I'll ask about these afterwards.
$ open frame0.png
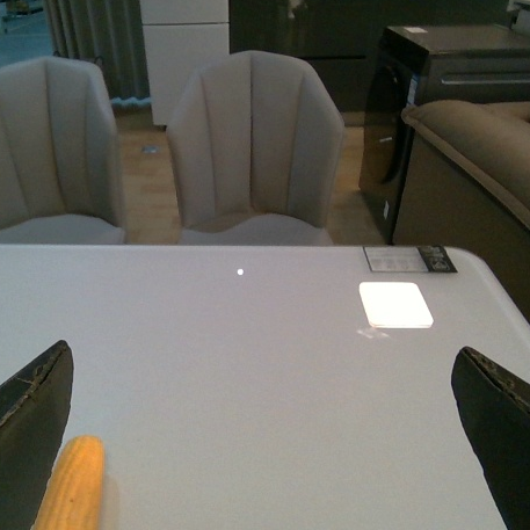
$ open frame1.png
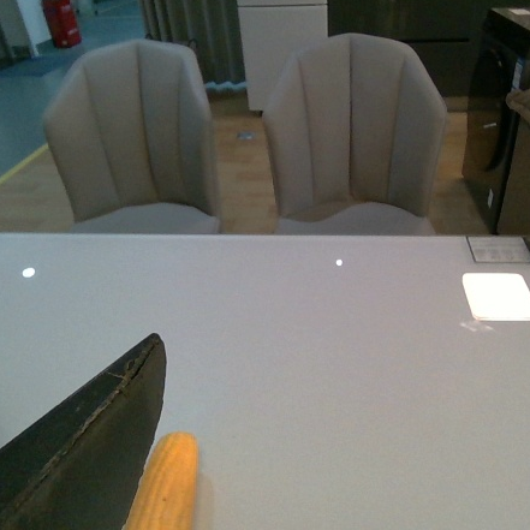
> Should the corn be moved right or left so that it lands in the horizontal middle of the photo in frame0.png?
right
